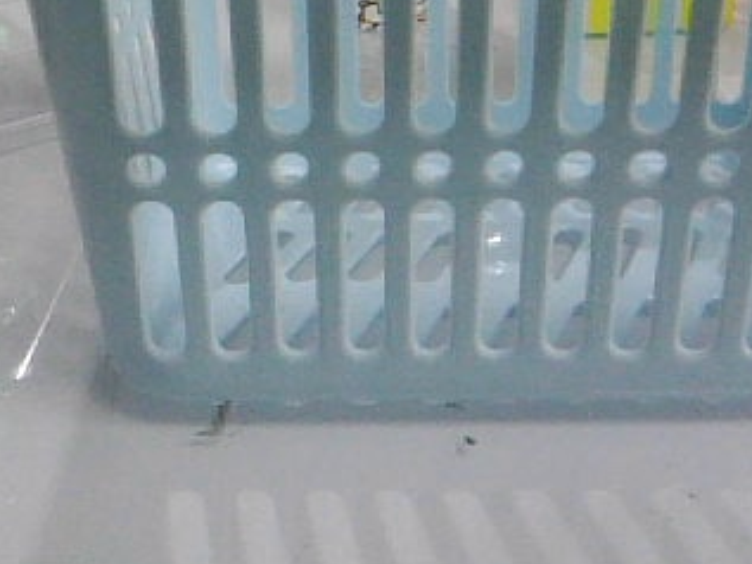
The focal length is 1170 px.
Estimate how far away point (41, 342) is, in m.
0.391
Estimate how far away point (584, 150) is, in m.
0.306
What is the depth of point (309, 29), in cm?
29.3
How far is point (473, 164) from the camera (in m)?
0.310
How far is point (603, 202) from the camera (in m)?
0.314
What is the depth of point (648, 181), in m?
0.312
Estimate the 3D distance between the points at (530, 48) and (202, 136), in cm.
8.8
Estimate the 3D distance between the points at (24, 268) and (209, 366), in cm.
12.6
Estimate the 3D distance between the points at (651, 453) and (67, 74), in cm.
19.9
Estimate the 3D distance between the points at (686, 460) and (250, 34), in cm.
17.7
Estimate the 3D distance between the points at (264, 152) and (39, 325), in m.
0.141
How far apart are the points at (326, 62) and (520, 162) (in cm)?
5.9
